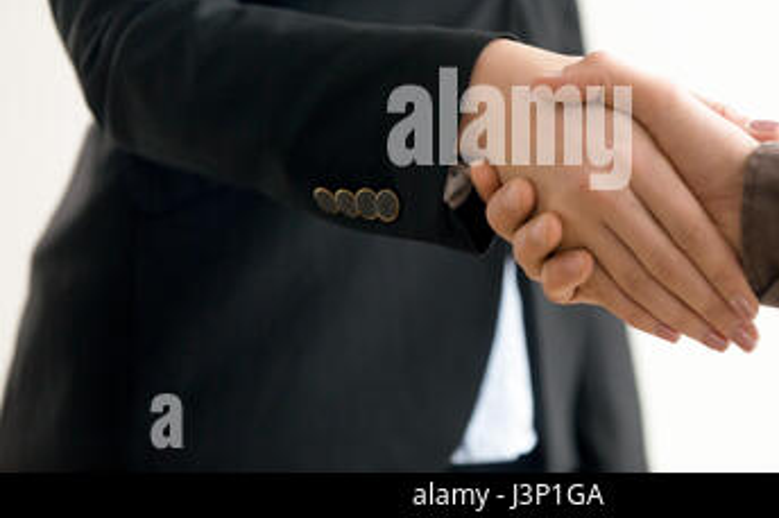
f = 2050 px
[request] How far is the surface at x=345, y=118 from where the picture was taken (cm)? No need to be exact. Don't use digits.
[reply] Ninety-one centimetres.
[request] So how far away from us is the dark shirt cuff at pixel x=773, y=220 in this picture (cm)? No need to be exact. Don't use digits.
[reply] Ninety-two centimetres.
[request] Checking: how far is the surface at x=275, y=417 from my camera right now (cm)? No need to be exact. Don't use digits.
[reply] Ninety-eight centimetres.
